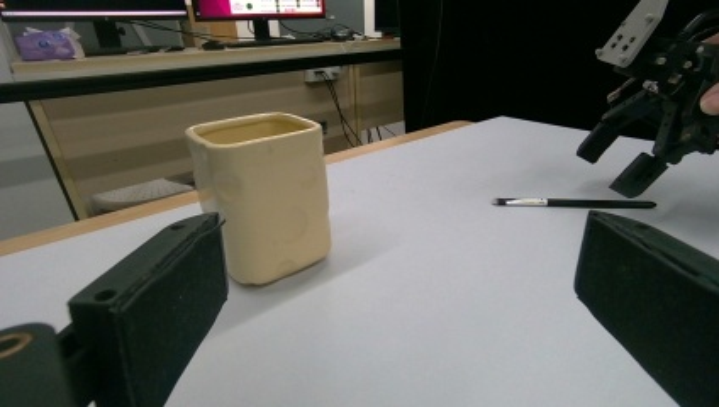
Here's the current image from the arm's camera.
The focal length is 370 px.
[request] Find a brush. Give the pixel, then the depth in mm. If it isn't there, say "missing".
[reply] column 579, row 202, 369 mm
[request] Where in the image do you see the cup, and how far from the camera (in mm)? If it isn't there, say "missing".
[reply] column 263, row 199, 245 mm
